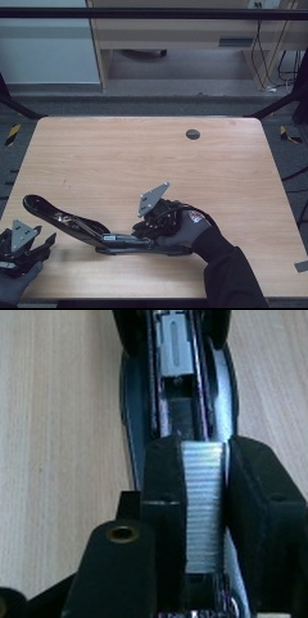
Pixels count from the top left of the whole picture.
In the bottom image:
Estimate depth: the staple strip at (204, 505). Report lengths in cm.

Maybe 9.9 cm.

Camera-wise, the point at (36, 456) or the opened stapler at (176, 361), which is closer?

The opened stapler at (176, 361) is the nearer one.

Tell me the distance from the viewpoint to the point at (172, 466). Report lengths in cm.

Around 8.9 cm.

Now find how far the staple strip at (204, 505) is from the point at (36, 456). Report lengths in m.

My estimate is 0.113 m.

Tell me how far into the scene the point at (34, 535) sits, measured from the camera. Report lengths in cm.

Roughly 17.7 cm from the viewpoint.

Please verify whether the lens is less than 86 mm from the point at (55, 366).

no

